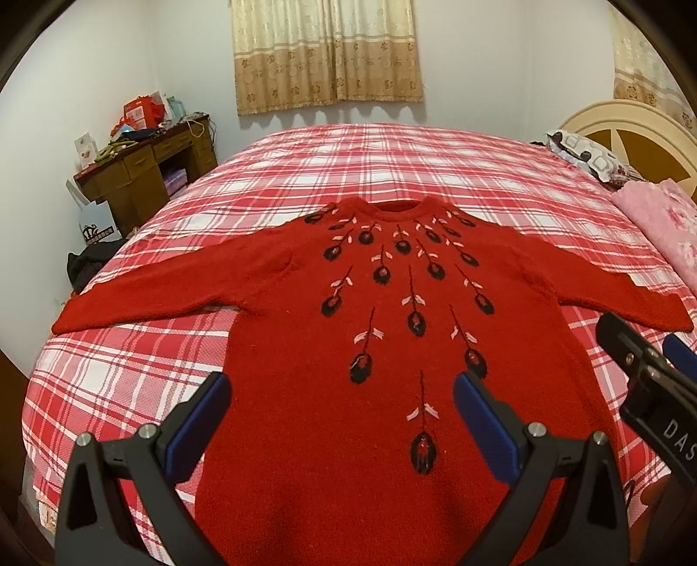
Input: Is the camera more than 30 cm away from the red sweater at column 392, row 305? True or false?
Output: False.
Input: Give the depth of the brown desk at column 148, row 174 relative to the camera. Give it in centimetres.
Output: It's 123.1 cm away.
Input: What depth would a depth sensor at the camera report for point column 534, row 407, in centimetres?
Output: It's roughly 16.1 cm from the lens.
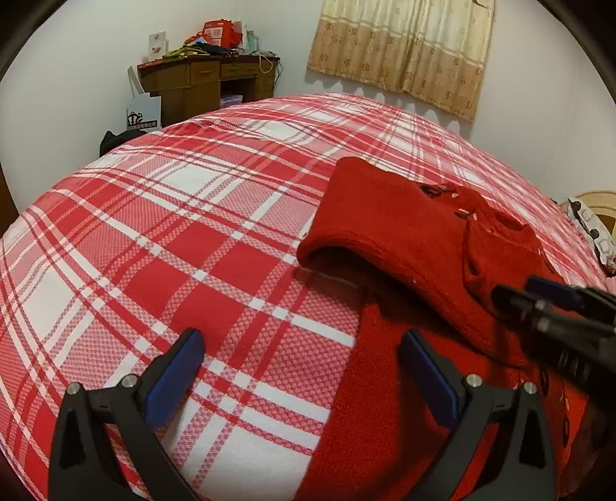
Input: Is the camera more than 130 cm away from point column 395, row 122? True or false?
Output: False.
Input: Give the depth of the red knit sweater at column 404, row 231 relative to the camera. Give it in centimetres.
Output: It's 13.3 cm away.
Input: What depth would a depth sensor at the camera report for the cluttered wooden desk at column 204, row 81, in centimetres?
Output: It's roughly 108.0 cm from the lens.
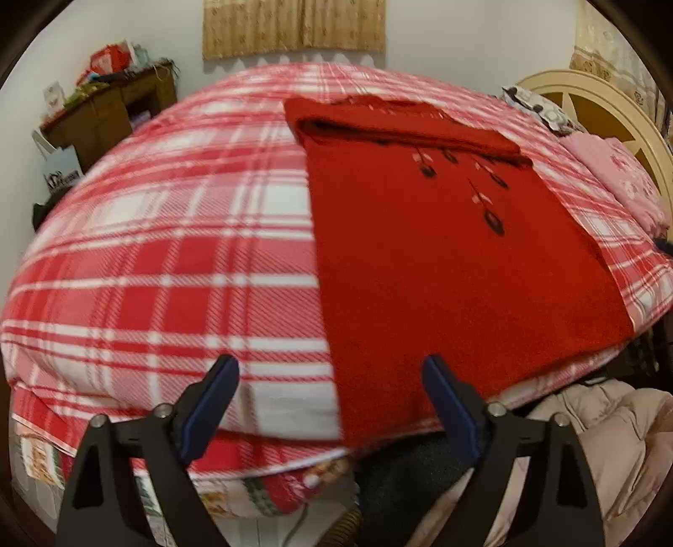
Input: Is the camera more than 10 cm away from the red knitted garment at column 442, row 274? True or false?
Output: True.
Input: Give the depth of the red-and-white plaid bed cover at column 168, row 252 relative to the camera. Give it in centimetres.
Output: It's 15.3 cm away.
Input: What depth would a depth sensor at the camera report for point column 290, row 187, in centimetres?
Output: It's roughly 20.2 cm from the lens.
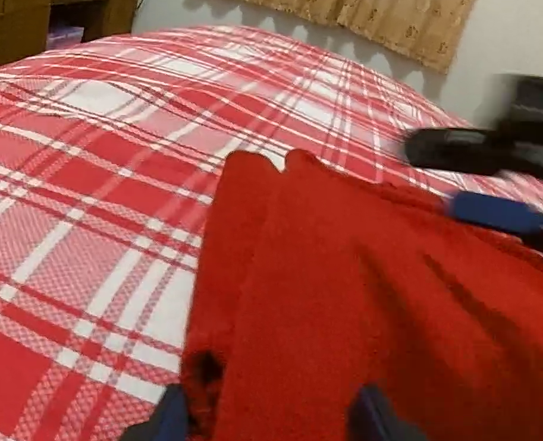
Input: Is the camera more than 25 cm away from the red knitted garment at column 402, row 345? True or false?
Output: False.
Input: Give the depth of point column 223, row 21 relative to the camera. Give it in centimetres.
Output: It's 189.2 cm away.
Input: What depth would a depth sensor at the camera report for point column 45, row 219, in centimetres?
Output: It's roughly 15.1 cm from the lens.
